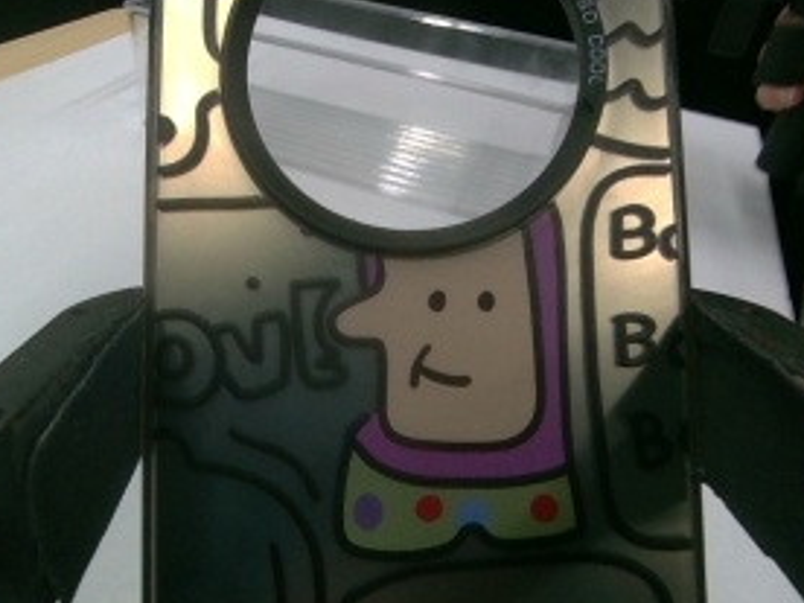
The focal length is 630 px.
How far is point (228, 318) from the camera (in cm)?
8.3
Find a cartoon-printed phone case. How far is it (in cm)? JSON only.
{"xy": [418, 464], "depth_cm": 8.1}
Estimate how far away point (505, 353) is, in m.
0.082
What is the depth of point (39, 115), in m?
0.397
